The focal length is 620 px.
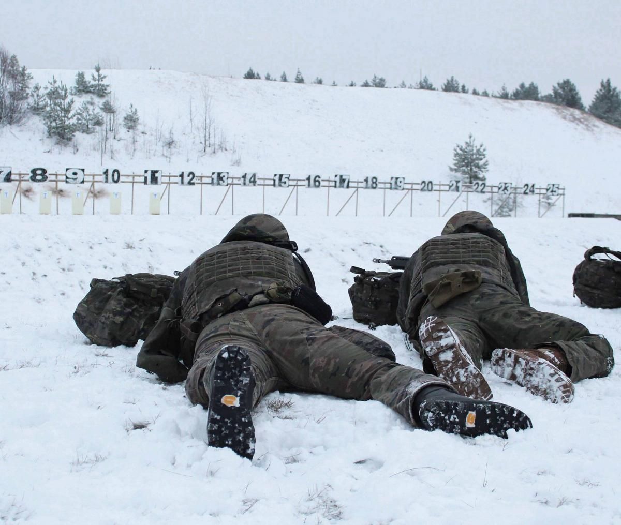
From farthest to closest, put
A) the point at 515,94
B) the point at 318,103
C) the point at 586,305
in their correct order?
the point at 515,94
the point at 318,103
the point at 586,305

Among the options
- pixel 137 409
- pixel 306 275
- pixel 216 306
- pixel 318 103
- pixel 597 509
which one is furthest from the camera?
pixel 318 103

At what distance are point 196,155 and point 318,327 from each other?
25.4 meters

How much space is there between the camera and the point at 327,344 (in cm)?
309

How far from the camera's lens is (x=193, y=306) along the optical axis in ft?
12.5

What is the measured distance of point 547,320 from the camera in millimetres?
3922

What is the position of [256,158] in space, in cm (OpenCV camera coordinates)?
(-247, -474, 2833)

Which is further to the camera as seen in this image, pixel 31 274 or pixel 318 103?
pixel 318 103

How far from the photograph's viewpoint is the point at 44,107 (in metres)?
27.5

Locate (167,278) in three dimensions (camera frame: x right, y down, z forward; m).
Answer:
(-1.16, 0.13, 5.07)

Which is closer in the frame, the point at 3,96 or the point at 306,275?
the point at 306,275

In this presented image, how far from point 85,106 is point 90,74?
661 centimetres

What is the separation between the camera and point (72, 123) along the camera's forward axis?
87.2 feet

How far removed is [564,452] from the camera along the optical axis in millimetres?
2389

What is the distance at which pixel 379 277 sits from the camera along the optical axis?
6.03 m

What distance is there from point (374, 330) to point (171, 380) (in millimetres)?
2456

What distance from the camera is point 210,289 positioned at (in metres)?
3.79

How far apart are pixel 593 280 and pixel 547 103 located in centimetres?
4161

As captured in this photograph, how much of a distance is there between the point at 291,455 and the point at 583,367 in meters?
2.04

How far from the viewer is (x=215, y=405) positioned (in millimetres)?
2322

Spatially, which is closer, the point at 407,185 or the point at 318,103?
the point at 407,185

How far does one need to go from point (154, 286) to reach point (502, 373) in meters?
2.67

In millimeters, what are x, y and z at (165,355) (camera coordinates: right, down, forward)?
(-852, 548, 3656)
